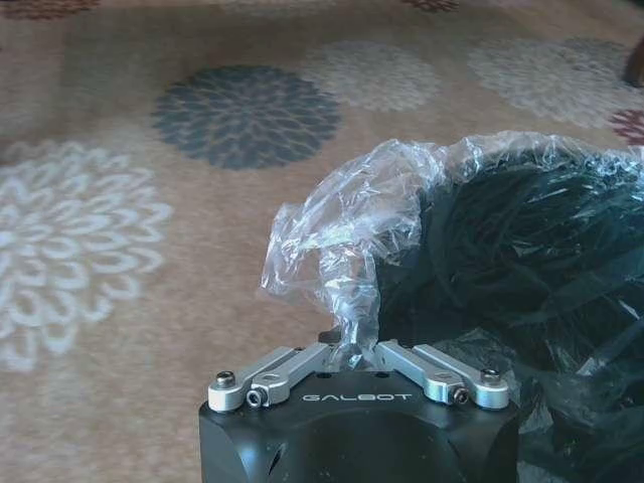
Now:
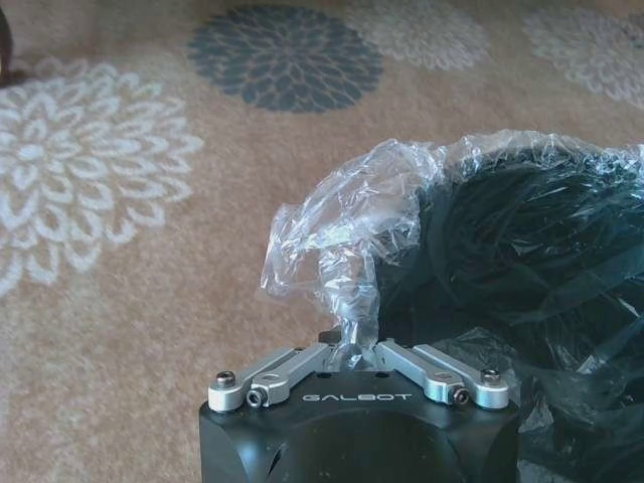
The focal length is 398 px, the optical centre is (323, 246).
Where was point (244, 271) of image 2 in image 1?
[219, 334]
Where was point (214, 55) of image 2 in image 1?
[177, 122]
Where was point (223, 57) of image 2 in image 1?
[186, 123]
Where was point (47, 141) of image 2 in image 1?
[19, 226]
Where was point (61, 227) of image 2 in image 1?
[37, 312]
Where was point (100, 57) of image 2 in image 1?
[66, 136]
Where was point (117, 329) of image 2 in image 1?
[97, 409]
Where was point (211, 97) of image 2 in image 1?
[177, 163]
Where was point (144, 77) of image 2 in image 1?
[111, 151]
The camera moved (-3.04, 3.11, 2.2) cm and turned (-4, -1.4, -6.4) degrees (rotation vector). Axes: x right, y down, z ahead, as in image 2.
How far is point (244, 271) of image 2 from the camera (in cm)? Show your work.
In image 1: (219, 334)
Lens distortion: small
With the camera's turn undone = (219, 334) rotated by (4, 1.4, 6.4) degrees = (223, 294)
Parallax in y = 294 − 271 = 23 px
Pixels from centre = 294 − 246 = 48 px
Depth = (focal length × move down − pixels from centre × move ahead) / parallax = (398 × 3.11 − 48 × 2.2) / 23 = (1237.78 − 105.6) / 23 = 1132.18 / 23 = 49.2 cm
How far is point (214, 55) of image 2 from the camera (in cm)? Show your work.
In image 1: (177, 122)
Lens distortion: small
With the camera's turn undone = (177, 122) rotated by (4, 1.4, 6.4) degrees = (201, 77)
Parallax in y = 77 − 55 = 22 px
Pixels from centre = 77 − 246 = -169 px
Depth = (focal length × move down − pixels from centre × move ahead) / parallax = (398 × 3.11 − (-169) × 2.2) / 22 = (1237.78 − (-371.8)) / 22 = 1609.58 / 22 = 73.2 cm
